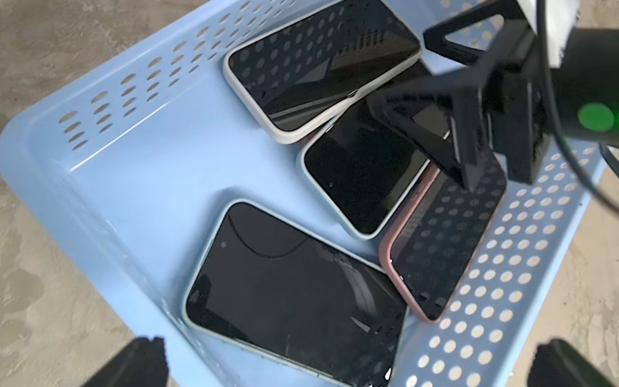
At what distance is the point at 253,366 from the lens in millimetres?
270

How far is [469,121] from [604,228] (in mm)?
317

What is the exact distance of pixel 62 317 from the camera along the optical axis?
242 millimetres

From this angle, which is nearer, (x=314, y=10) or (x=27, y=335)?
(x=27, y=335)

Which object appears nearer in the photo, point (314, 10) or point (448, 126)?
point (448, 126)

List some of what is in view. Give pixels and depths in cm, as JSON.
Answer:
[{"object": "white-edged phone", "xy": [363, 167], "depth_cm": 29.0}, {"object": "pale green phone", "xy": [291, 270], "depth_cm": 27.6}, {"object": "cream-cased phone", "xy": [324, 64], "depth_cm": 29.1}, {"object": "pink-cased phone", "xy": [447, 245], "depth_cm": 31.3}]

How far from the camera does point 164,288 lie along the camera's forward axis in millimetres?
255

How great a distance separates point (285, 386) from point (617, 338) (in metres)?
0.335

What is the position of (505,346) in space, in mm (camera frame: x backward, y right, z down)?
(-250, 116, 82)

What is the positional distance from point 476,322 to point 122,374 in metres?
0.243

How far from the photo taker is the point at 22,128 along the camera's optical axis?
0.170 metres

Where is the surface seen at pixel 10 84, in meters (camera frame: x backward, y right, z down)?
(-0.241, -0.162, -0.058)

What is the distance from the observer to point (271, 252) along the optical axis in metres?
0.273

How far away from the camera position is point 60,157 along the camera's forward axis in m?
0.222

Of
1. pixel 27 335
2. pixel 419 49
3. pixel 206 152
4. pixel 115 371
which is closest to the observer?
pixel 115 371

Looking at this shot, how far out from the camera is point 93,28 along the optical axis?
0.848 feet

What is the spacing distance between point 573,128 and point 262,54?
19.3 cm

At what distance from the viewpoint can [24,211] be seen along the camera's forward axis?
239 millimetres
